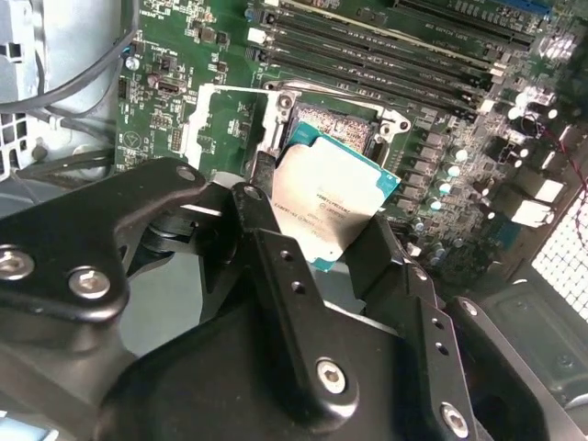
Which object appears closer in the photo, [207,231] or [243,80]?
[207,231]

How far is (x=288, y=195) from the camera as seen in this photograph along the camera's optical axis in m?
0.140

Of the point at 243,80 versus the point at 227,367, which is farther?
the point at 243,80

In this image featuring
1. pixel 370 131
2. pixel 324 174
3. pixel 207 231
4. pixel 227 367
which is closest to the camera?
pixel 227 367

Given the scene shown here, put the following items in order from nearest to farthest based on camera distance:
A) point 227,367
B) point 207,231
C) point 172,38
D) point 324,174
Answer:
1. point 227,367
2. point 207,231
3. point 324,174
4. point 172,38

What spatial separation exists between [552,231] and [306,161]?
21.4 centimetres

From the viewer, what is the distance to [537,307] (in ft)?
0.779

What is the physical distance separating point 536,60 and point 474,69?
0.041 m

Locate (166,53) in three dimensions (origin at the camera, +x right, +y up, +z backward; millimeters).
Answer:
(-79, 104, -228)

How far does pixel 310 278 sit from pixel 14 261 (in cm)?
5.5

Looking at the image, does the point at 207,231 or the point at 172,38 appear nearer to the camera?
the point at 207,231

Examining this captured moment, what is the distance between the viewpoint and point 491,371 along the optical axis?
97 mm

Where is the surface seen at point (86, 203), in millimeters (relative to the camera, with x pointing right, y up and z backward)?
(-44, 3, -76)

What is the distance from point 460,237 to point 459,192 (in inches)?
1.66

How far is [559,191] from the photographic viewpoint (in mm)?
245

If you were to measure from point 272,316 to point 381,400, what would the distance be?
27 millimetres

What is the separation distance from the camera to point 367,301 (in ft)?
0.412

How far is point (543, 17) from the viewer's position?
0.721ft

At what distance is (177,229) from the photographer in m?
0.103

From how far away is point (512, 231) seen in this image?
0.926 ft

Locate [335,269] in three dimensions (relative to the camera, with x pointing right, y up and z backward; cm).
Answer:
(3.6, -4.3, -30.3)

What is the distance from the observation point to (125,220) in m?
0.078

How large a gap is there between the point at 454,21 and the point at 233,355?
0.232 metres
